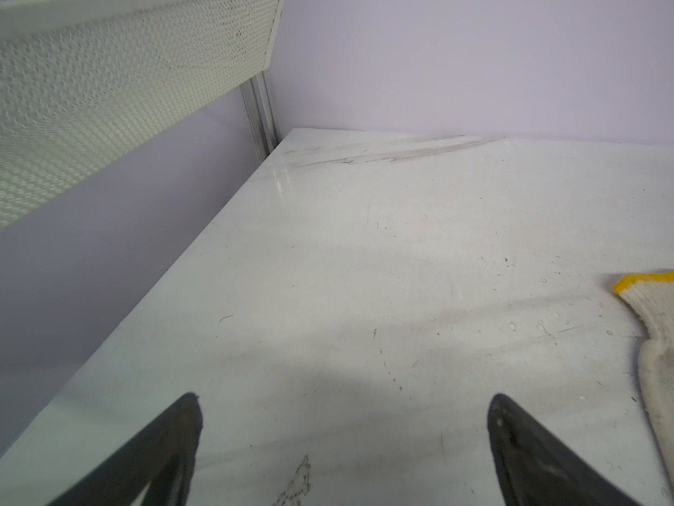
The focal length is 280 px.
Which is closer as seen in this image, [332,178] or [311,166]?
[332,178]

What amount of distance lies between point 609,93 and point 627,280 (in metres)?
0.243

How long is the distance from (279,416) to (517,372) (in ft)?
0.493

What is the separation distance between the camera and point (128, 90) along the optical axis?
12.3 centimetres

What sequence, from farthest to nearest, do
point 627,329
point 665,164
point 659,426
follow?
point 665,164 → point 627,329 → point 659,426

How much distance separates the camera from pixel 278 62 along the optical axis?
407mm

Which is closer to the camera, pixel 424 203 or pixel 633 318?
pixel 633 318

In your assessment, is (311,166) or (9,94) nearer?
(9,94)

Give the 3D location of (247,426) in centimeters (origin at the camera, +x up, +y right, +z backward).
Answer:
(-9.7, -5.3, -17.4)

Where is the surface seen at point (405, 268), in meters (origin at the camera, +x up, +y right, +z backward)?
(-0.012, 0.059, -0.242)

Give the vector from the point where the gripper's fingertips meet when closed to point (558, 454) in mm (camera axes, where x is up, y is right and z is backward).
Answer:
(5, 50, 28)

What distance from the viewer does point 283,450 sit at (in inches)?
6.45

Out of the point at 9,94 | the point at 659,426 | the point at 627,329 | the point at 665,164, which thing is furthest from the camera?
the point at 665,164

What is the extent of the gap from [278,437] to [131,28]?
19.5cm

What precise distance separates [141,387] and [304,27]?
0.408m

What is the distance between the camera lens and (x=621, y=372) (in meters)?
0.167

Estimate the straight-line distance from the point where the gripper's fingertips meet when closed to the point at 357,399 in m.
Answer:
0.089

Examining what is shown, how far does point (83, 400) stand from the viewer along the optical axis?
198 millimetres

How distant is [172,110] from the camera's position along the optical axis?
154mm

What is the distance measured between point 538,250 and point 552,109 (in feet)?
0.689

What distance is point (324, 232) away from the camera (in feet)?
0.931

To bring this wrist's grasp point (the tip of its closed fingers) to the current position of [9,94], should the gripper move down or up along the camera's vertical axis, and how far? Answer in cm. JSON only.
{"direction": "up", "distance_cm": 9.3}

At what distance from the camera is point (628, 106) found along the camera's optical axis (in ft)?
1.016

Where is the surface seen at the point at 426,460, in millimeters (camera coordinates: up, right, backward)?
(-104, 48, -152)

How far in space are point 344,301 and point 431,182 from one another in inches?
7.03

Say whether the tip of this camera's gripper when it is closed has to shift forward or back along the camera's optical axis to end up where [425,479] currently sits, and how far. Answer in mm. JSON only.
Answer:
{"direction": "forward", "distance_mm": 52}

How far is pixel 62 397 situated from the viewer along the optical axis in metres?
0.201
